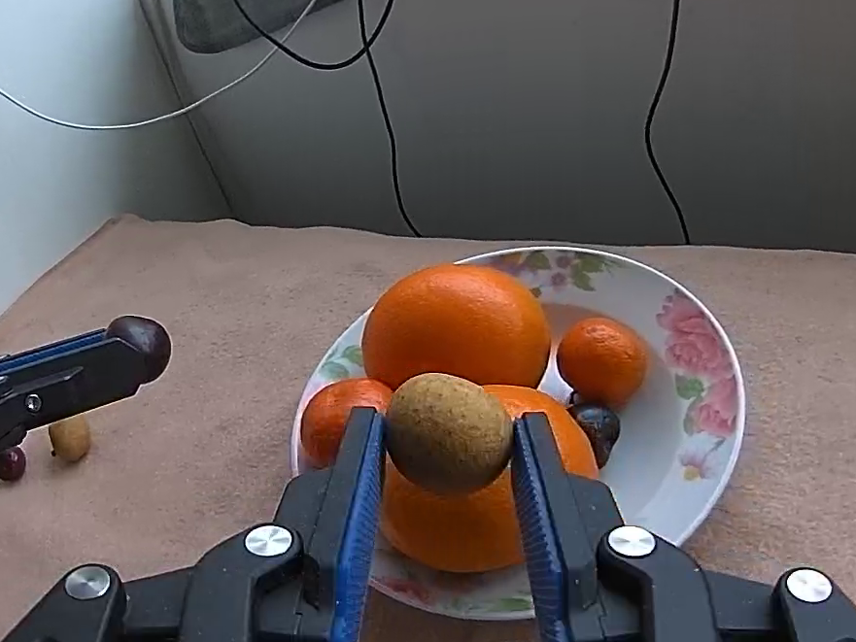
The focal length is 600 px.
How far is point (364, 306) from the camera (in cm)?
34.2
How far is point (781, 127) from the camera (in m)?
0.37
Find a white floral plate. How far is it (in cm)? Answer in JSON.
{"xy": [667, 471], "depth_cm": 19.5}
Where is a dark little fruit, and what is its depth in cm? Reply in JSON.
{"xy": [13, 471], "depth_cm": 28.2}
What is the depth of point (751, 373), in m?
0.24
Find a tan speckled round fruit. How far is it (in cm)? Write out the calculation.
Location: (450, 432)
Opposite edges: (386, 415), (508, 455)
Apparent span = sqrt((508 - 386)^2 + (455 - 415)^2) = 128 px
Real span: about 2.5 cm
Depth = focal length * real span / apparent span = 600 * 2.5 / 128 = 11.7 cm
